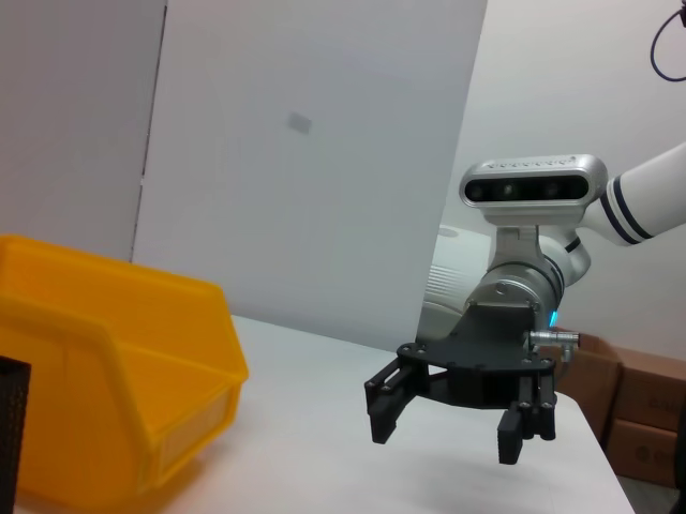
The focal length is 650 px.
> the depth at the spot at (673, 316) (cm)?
Close to 207 cm.
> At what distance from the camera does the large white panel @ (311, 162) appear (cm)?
85 cm or so.
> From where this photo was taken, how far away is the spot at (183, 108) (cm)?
About 86 cm.
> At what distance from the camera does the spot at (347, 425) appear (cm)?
57 cm or so.
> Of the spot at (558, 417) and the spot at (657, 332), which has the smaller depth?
Pretty sure it's the spot at (558, 417).
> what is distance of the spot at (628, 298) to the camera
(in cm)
Its depth is about 208 cm.
